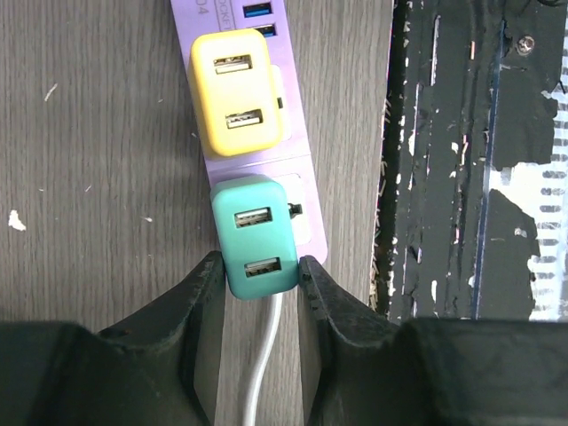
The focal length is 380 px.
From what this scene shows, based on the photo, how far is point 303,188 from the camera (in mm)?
181

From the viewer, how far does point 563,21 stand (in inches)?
9.49

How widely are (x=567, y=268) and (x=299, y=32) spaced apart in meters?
0.232

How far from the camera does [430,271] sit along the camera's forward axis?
0.239 meters

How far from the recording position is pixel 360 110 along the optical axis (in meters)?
0.218

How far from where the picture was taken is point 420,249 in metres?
0.236

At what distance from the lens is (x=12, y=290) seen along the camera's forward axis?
0.182 meters

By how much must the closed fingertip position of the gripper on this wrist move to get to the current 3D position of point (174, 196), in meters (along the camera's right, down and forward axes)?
(-0.047, -0.027, 0.048)

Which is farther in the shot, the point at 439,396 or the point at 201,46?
the point at 201,46

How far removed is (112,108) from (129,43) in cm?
3.3

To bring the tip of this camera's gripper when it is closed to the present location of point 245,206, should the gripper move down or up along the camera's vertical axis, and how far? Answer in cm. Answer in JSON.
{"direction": "up", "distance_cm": 2.1}

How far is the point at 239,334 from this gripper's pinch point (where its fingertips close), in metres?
0.082

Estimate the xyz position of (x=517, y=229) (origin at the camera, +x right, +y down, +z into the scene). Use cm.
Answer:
(14.8, 1.0, 25.0)

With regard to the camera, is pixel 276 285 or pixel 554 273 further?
pixel 554 273

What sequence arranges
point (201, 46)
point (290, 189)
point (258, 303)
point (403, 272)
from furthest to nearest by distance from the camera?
point (403, 272) → point (258, 303) → point (290, 189) → point (201, 46)

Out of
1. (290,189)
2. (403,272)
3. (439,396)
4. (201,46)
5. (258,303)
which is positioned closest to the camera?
(439,396)

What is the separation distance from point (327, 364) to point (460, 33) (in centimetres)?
23.9

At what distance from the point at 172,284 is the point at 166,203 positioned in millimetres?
43

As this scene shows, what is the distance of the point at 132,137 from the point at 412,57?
6.34 inches

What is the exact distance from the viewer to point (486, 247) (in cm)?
24.6

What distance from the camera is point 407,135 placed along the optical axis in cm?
22.7

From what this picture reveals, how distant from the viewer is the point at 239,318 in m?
0.212

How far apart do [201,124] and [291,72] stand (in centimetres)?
6.1

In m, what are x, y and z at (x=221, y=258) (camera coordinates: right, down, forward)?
(-0.022, 0.016, 0.134)

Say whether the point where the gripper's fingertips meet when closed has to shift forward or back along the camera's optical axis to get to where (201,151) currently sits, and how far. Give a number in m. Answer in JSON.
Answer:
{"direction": "forward", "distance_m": 0.049}

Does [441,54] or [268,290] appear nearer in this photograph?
[268,290]

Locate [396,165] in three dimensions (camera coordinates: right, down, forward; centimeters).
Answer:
(6.5, -2.8, 22.8)
